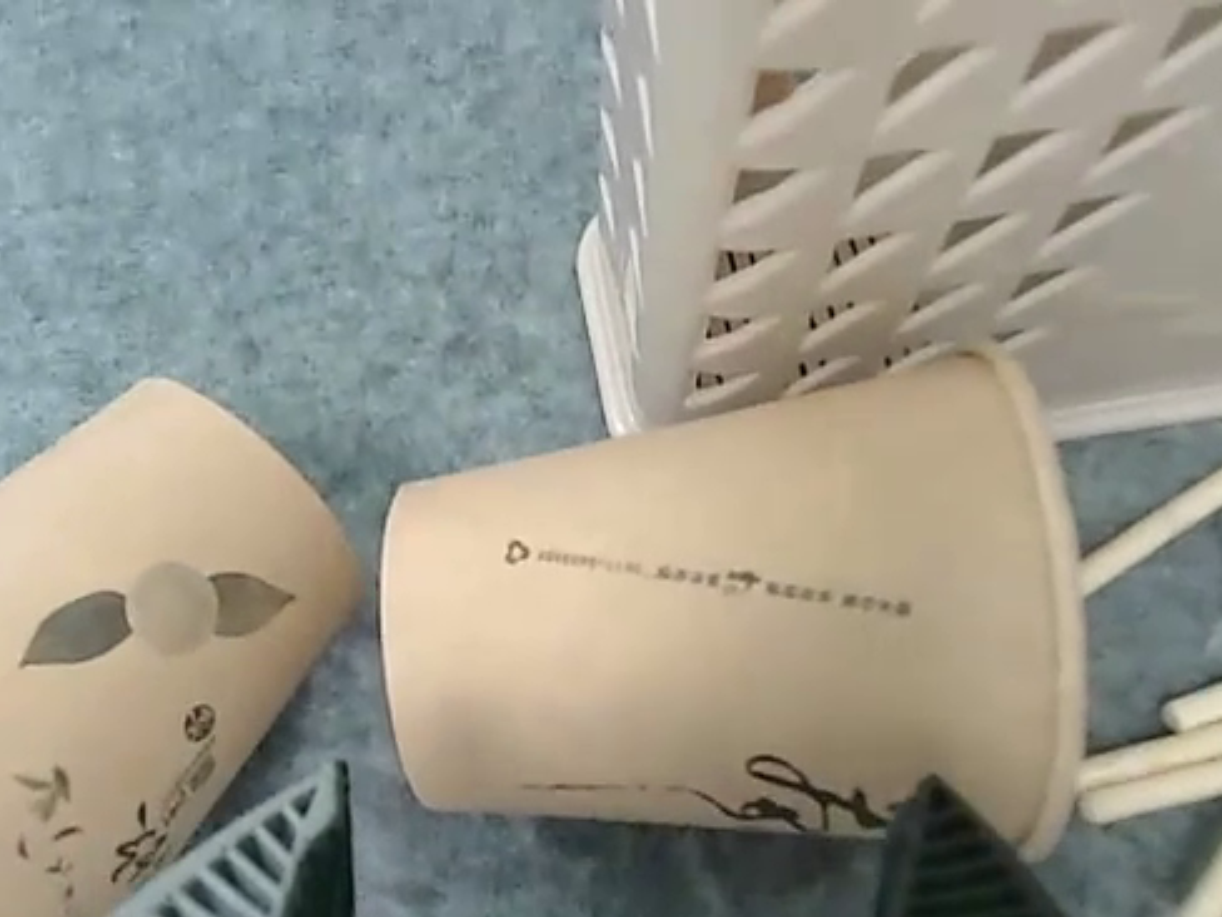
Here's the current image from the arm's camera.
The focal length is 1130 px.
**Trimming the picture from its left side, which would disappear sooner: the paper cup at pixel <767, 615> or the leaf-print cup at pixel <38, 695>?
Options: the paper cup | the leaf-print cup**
the leaf-print cup

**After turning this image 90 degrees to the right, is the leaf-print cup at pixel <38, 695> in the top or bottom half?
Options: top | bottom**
top

